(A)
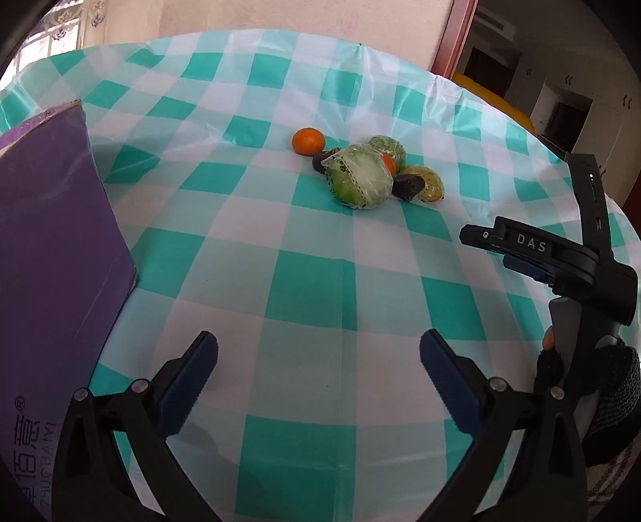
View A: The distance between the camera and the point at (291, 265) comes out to 6.8 inches.
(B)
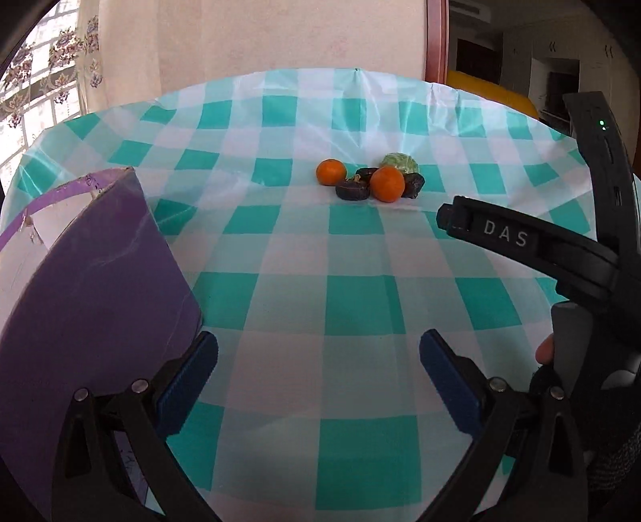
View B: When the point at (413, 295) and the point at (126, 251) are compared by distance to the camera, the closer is the point at (126, 251).
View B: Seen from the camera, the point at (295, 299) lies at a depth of 7.4 inches.
